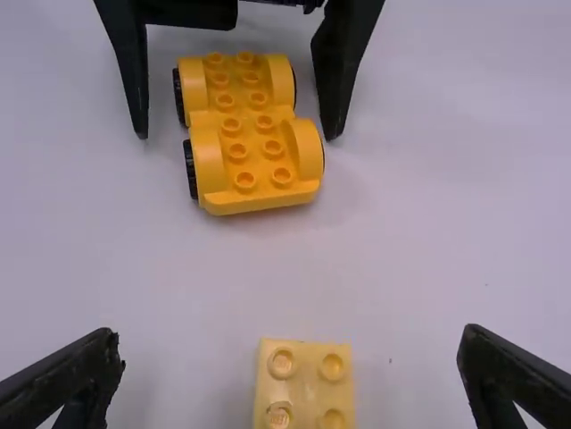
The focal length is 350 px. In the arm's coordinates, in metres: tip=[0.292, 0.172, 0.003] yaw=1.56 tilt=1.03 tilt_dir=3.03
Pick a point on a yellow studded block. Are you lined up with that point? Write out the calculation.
Yellow studded block: pixel (304, 388)
Going straight down, the gripper lands at: (278, 361)
Offset right in the picture ~ 0.009 m
Offset up in the picture ~ -0.008 m
Picture right, in the arm's axes = (cos(yaw), sin(yaw)) = (cos(1.56), sin(1.56)) = (0.011, 1.000)
Picture up, in the arm's axes = (-sin(yaw), cos(yaw)) = (-1.000, 0.011)
Move = offset right * picture right + offset up * picture up = 0.009 * (0.011, 1.000) + (-0.008) * (-1.000, 0.011) = (0.008, 0.009) m
Goal = tip + move = (0.292, 0.172) + (0.008, 0.009) = (0.300, 0.181) m
Length of the move = sqrt(0.008**2 + 0.009**2) = 0.012 m
Lined up (within 0.02 m)? 0.012 < 0.02, so yes
